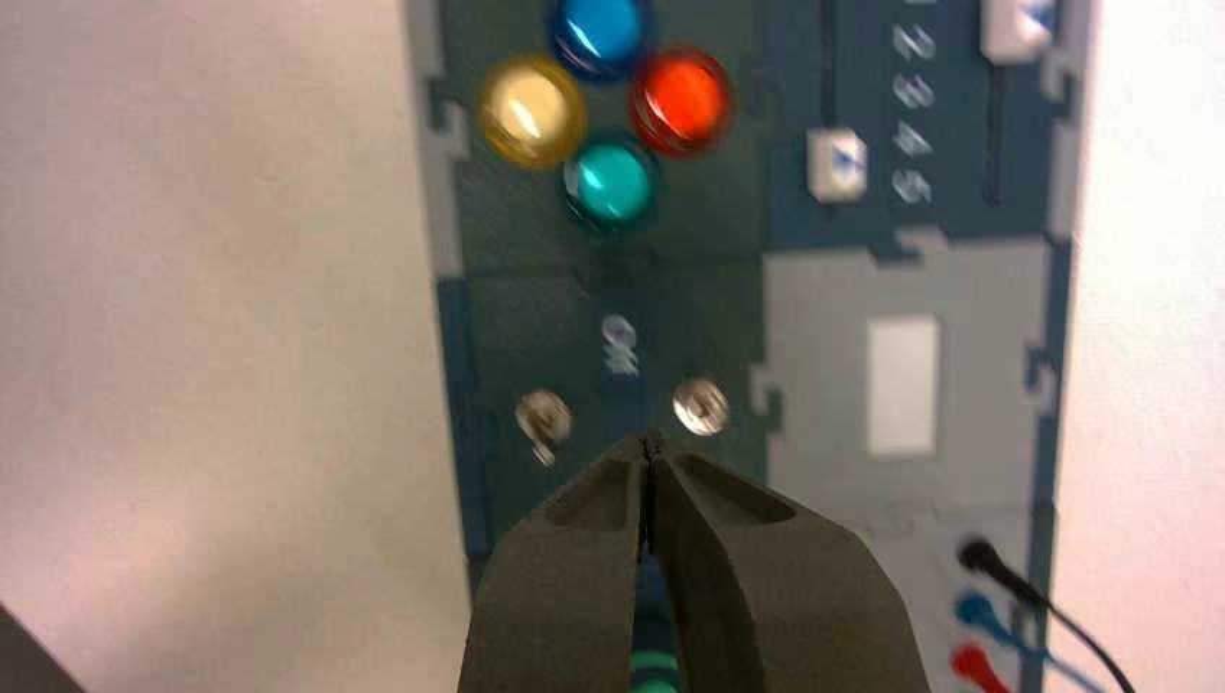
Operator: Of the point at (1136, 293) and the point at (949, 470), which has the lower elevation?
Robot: Of the point at (1136, 293) and the point at (949, 470), the point at (1136, 293) is lower.
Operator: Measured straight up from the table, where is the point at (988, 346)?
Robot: Measured up from the table, the point at (988, 346) is at 87 mm.
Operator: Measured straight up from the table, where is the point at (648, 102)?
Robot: Measured up from the table, the point at (648, 102) is at 94 mm.
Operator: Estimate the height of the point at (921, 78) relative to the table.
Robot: The point at (921, 78) is 88 mm above the table.
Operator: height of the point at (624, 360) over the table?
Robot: Relative to the table, the height of the point at (624, 360) is 88 mm.
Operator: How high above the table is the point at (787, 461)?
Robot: Relative to the table, the height of the point at (787, 461) is 87 mm.
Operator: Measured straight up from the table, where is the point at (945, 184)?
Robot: Relative to the table, the height of the point at (945, 184) is 88 mm.
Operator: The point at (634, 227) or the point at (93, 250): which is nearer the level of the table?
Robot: Of the point at (634, 227) and the point at (93, 250), the point at (93, 250) is lower.
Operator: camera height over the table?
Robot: The lens's height over the table is 289 mm.
